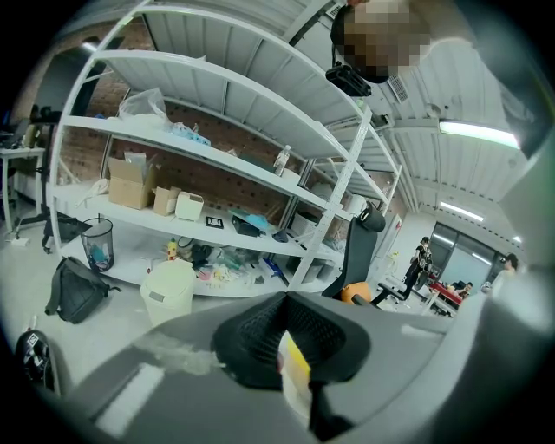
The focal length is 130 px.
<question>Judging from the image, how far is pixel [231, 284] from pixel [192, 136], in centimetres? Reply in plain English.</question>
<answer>Close to 95.6 cm.</answer>
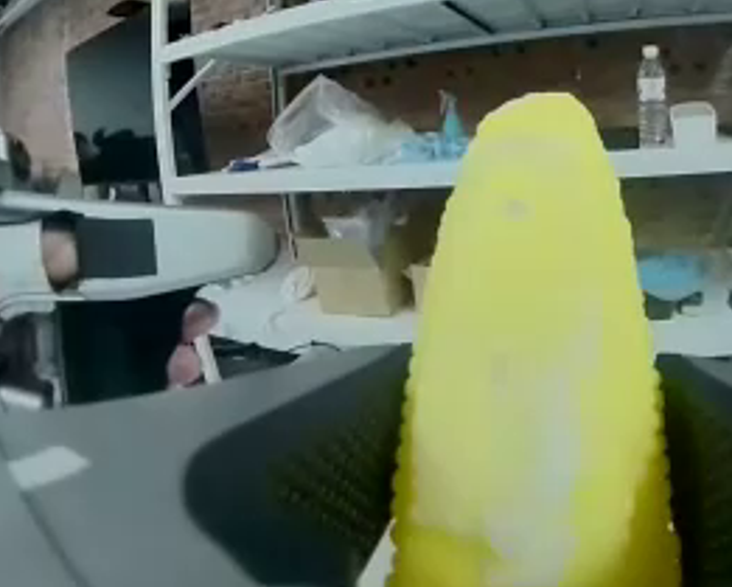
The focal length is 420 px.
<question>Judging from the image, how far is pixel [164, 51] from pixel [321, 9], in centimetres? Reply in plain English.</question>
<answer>Close to 64.7 cm.</answer>
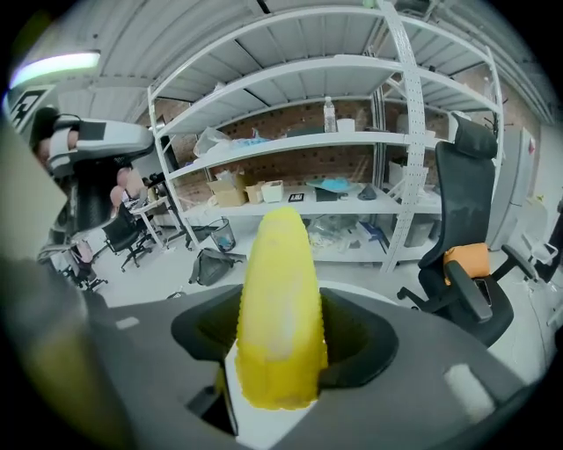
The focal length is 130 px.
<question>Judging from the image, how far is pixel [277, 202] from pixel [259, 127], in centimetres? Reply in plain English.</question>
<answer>Close to 88.4 cm.</answer>
